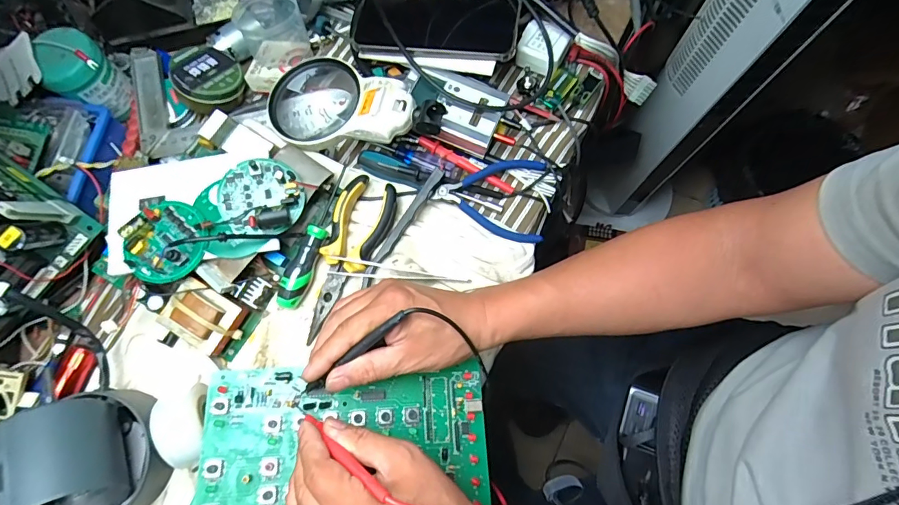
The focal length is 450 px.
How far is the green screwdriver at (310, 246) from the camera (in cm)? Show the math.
Edge pixels: (343, 168), (285, 308)
Actual size across the view ≈ 14.1 cm
Apparent size = √((343 − 285)² + (308 − 168)²) = 152 px
Depth = focal length × actual size ÷ apparent size = 450 × 14.1 ÷ 152 = 41.7 cm
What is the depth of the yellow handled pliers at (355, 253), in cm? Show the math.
Edge pixels: (366, 175), (306, 344)
Actual size across the view ≈ 16.5 cm
Apparent size = √((366 − 306)² + (344 − 175)²) = 179 px
Depth = focal length × actual size ÷ apparent size = 450 × 16.5 ÷ 179 = 41.5 cm
